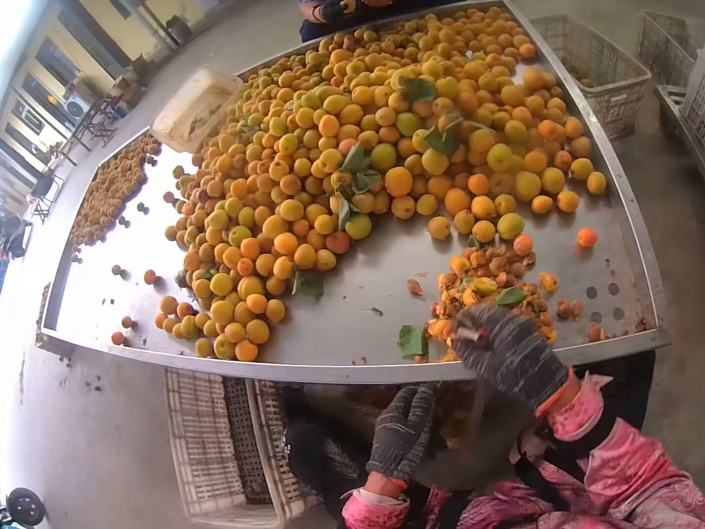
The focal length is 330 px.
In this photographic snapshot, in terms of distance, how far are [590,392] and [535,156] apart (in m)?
0.389

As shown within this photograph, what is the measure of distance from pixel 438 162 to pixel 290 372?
0.412 m

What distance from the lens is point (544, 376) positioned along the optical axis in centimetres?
25.3

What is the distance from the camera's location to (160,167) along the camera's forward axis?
42.30 inches

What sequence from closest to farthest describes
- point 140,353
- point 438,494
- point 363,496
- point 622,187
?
point 363,496
point 622,187
point 438,494
point 140,353

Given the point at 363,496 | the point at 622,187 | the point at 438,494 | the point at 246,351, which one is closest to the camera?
the point at 363,496

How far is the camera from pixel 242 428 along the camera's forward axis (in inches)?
36.09

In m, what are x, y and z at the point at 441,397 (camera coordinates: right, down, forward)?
(0.197, 0.302, 0.674)

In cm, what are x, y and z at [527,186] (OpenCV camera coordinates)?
(28.1, -12.6, 46.2)

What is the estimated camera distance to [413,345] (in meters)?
0.462

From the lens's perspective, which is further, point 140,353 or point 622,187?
point 140,353

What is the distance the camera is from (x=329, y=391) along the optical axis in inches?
30.66

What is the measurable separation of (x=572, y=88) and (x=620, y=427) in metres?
0.599

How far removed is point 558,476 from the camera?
0.339m

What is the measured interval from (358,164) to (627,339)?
493mm

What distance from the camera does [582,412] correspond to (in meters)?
0.228

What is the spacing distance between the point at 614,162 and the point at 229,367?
0.742 meters

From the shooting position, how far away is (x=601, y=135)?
0.406 meters

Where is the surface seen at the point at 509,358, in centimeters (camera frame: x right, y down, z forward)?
(14.5, 8.9, 26.9)

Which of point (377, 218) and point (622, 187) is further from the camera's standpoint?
point (377, 218)

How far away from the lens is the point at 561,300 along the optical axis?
398mm

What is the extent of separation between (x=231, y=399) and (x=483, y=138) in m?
1.027
